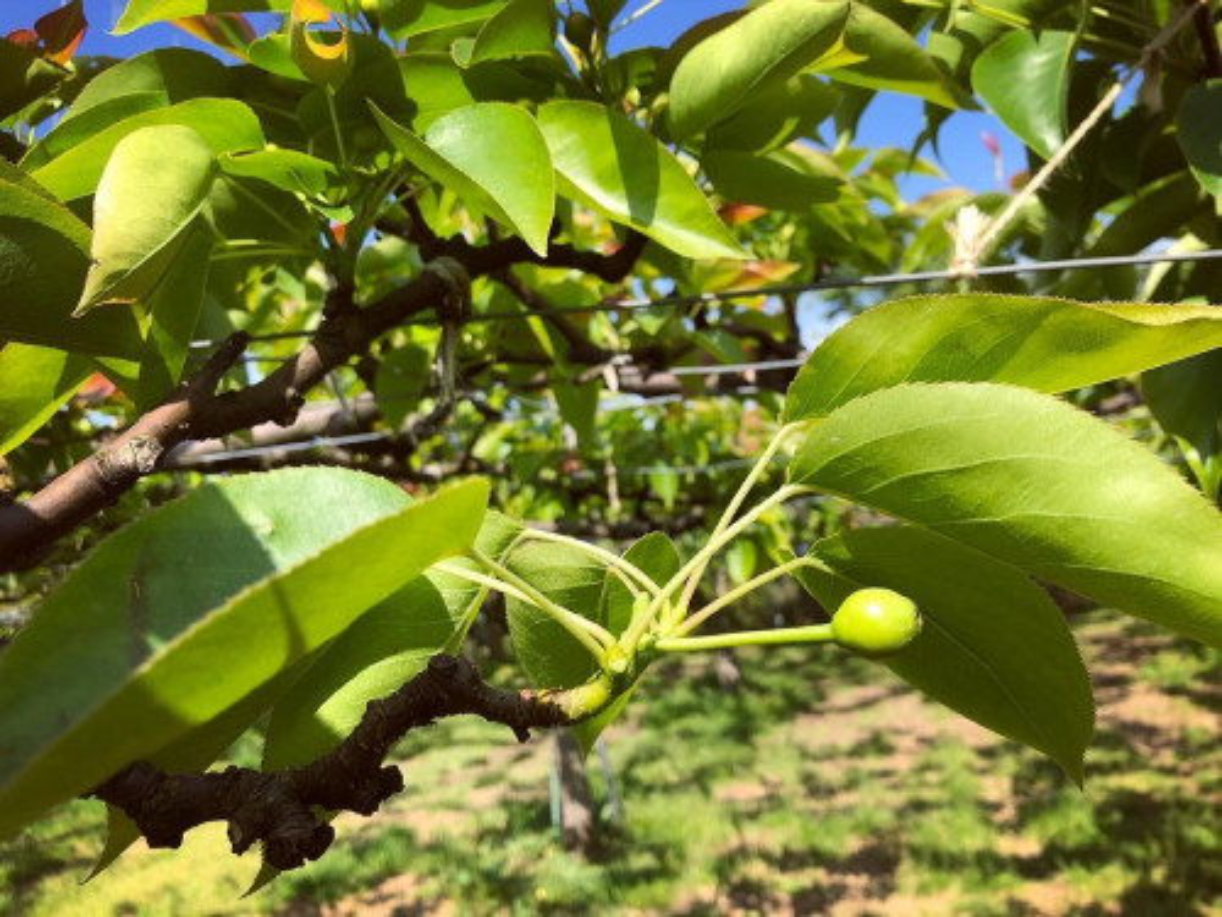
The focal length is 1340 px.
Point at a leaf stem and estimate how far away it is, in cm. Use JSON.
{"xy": [731, 512], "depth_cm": 28.1}
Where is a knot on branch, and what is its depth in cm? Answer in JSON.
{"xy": [326, 773], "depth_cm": 25.6}
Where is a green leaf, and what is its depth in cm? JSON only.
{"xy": [973, 634], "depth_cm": 27.3}
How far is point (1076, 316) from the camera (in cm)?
24.5
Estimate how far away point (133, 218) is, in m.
0.27
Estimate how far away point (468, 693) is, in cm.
26.1
